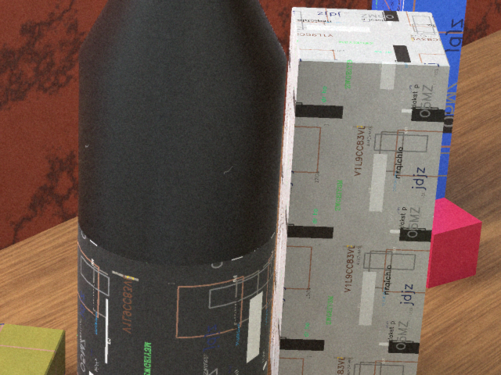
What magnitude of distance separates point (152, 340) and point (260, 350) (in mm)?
56

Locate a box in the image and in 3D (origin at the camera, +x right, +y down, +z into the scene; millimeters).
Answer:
(357, 191), at (52, 2, 815)

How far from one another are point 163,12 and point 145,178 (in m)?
0.07

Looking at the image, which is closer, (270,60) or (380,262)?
(270,60)

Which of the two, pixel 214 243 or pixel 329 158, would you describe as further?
pixel 329 158

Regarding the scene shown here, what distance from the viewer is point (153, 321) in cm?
71.8

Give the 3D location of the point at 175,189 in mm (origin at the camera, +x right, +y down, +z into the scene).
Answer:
(-31, 1, 690)

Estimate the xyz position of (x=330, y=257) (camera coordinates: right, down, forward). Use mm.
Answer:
(40, 35, 831)

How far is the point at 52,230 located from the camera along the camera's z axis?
1.06 meters

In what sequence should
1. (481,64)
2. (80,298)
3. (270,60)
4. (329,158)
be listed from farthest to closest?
(481,64) → (329,158) → (80,298) → (270,60)

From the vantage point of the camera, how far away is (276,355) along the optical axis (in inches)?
34.49

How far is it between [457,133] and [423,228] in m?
0.41

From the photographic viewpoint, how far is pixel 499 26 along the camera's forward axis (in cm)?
191.7

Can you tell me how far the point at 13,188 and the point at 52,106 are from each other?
7.5cm

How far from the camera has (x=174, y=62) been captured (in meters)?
0.67

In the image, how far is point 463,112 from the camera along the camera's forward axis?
1.26m

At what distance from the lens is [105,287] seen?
72.3cm

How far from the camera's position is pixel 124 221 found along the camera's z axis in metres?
0.70
